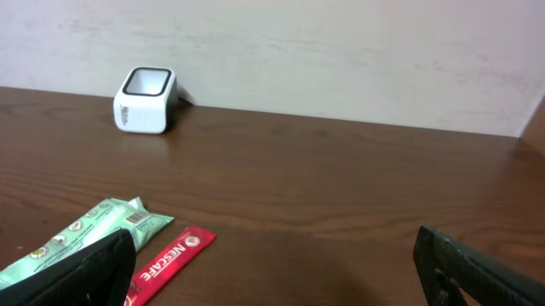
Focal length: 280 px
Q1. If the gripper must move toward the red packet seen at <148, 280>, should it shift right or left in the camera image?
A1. left

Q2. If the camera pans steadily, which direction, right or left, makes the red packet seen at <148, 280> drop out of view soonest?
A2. right

